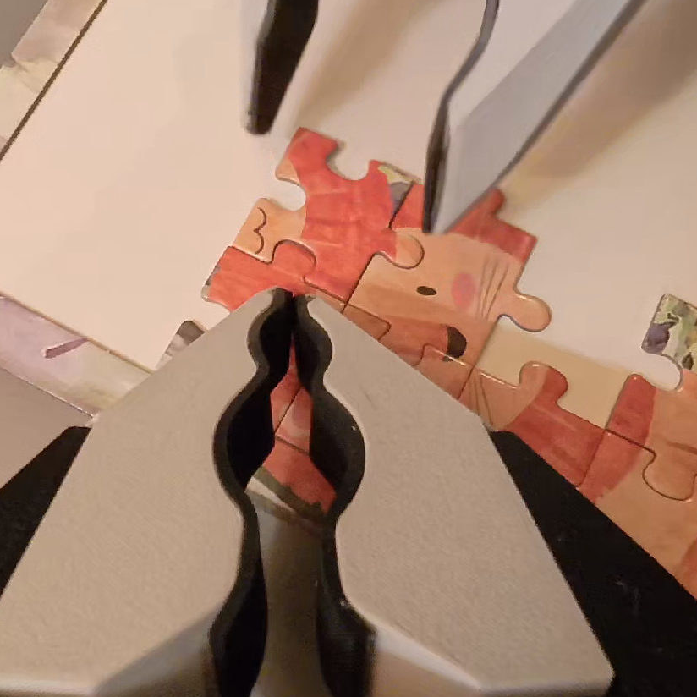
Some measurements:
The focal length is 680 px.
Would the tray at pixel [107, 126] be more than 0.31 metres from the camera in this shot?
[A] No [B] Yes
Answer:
[A]
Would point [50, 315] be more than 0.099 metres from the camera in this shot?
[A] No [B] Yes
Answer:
[B]
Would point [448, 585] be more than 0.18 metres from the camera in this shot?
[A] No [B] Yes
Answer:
[A]
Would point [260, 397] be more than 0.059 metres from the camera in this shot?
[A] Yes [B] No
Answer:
[A]
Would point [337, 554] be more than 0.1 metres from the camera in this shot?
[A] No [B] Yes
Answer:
[A]
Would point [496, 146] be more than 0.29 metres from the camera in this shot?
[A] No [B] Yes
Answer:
[A]
